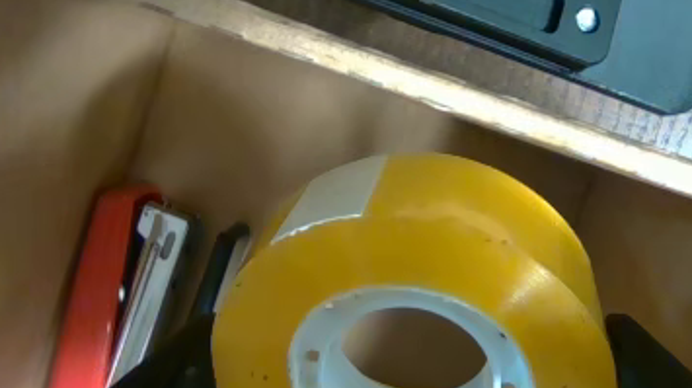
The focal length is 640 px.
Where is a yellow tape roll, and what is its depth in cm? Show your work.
Location: (414, 231)
Opposite edges: (218, 316), (599, 313)
Apparent span = sqrt((599 - 218)**2 + (316 - 313)**2) = 381 px
Real span ~ 4.8 cm
Distance = focal length * real span / apparent span = 640 * 4.8 / 381 = 8.1 cm
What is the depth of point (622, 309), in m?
0.137
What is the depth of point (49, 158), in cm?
14.7
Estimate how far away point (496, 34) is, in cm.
8.7
